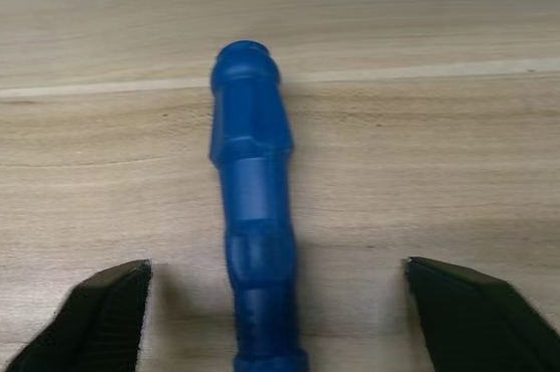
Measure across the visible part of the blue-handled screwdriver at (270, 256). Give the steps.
Physical span ≈ 1.7 cm
Endpoints: (226, 260), (295, 255)
Span in the image = sqrt((295 - 226)^2 + (260 - 255)^2) = 69 px
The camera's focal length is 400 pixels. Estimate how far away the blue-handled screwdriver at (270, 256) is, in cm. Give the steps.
Depth = focal length * physical span / span in the image = 400 * 1.7 / 69 = 9.9 cm
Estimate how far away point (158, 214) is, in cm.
11.7
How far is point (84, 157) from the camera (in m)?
0.125
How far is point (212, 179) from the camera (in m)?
0.117
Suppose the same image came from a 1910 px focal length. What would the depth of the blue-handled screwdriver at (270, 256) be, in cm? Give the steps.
Depth = focal length * physical span / span in the image = 1910 * 1.7 / 69 = 47.1 cm
